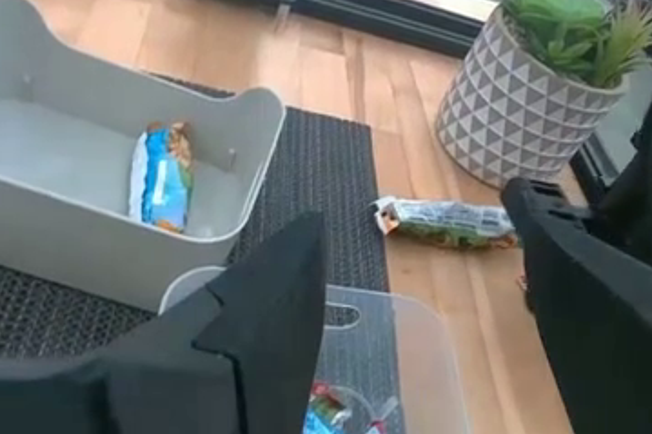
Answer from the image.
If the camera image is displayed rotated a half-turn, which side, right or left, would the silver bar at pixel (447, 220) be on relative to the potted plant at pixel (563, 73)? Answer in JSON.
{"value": "right"}
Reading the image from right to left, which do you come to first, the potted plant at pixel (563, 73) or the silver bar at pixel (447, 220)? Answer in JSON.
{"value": "the potted plant"}
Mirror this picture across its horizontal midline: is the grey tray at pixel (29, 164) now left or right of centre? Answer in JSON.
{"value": "left"}
